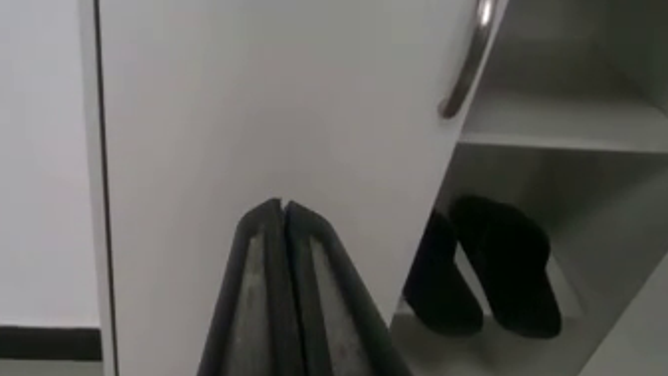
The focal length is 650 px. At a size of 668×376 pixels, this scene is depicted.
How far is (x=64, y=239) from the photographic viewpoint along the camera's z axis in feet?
2.924

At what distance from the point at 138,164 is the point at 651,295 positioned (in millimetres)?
529

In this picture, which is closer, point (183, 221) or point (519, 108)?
point (183, 221)

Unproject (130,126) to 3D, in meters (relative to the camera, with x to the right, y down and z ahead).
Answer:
(-0.149, -0.045, 0.461)

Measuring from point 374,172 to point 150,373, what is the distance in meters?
0.313

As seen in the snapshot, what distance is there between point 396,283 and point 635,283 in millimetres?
286

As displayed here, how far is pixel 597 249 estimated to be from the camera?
2.661 ft

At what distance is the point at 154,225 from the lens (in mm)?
520

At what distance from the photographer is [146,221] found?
0.515 m

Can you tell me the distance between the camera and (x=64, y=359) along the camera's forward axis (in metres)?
1.014

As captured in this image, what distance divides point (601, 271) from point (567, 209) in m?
0.105

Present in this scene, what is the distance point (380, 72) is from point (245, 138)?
10.8cm

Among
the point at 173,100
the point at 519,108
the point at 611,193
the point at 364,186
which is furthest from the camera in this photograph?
the point at 611,193

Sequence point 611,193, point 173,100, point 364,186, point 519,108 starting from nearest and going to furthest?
point 173,100, point 364,186, point 519,108, point 611,193

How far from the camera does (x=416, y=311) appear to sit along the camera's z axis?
756mm

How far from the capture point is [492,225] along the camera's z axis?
88.4cm

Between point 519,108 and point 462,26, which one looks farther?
point 519,108

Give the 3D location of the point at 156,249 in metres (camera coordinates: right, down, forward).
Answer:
(-0.153, 0.052, 0.535)

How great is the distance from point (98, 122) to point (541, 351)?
0.686 m

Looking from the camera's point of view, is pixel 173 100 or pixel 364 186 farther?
pixel 364 186

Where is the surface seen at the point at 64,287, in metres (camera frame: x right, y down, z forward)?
(-0.418, 0.152, 0.946)

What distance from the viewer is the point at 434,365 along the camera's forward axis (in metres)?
1.009

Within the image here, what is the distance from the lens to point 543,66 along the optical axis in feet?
2.580
